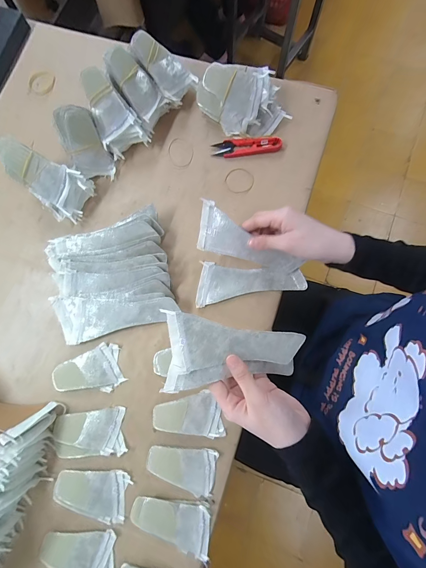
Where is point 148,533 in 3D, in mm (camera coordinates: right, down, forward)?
(-84, 328, 372)

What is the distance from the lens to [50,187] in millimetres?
421

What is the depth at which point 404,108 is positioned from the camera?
1.262 metres

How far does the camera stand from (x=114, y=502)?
377mm

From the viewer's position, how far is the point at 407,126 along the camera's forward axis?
1274 millimetres

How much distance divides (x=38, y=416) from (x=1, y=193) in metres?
0.367

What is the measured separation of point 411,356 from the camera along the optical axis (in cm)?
26.4

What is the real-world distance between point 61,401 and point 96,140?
0.395 meters

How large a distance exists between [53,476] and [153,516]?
15.0 centimetres

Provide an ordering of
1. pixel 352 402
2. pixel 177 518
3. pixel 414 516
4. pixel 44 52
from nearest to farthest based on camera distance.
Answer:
pixel 414 516
pixel 352 402
pixel 177 518
pixel 44 52

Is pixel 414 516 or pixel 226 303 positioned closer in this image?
pixel 414 516

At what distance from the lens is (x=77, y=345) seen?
0.419 m

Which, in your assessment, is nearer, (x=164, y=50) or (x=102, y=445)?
(x=102, y=445)

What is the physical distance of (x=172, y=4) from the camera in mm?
1019

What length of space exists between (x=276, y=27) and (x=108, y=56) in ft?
4.586

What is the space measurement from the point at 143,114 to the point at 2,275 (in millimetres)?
339

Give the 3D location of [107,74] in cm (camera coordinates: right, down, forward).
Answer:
(-16.2, -32.2, 43.6)

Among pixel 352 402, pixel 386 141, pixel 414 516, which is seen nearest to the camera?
pixel 414 516

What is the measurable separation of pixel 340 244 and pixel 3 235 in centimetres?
51.3

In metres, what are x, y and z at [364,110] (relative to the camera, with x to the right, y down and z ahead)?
(0.690, -0.788, 1.287)

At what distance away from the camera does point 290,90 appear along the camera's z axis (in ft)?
1.558

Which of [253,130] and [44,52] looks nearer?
[253,130]

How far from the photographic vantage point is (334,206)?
3.986ft
